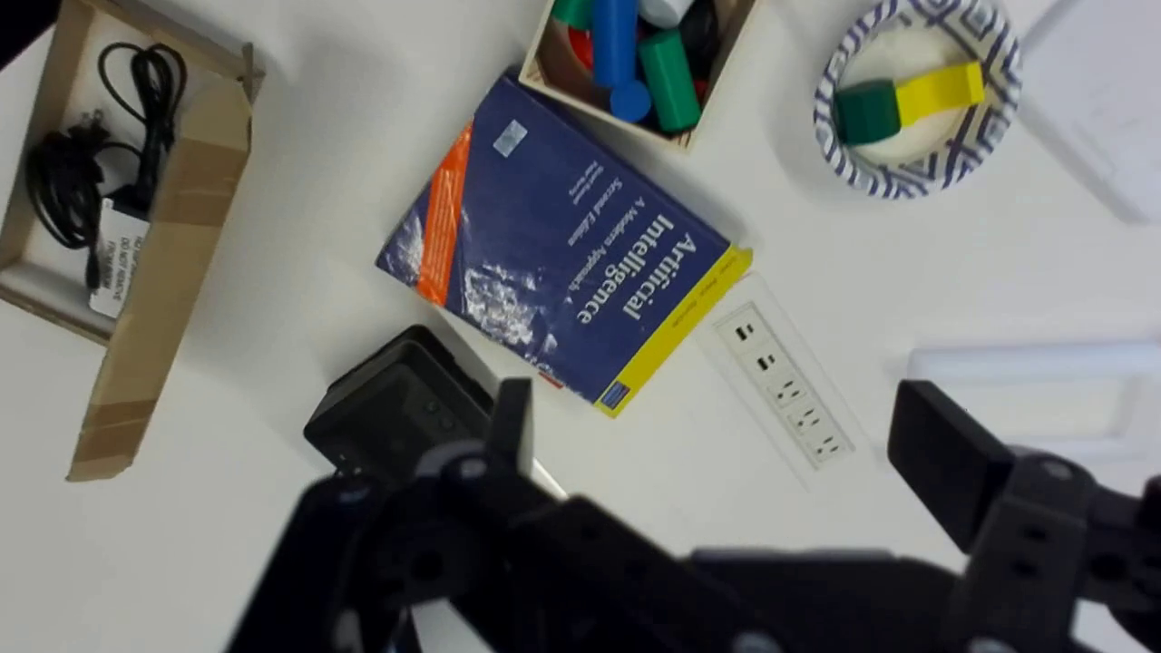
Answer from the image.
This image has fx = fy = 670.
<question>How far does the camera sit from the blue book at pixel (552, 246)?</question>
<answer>Around 20.8 in.</answer>
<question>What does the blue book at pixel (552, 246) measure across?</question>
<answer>Around 8.6 in.</answer>
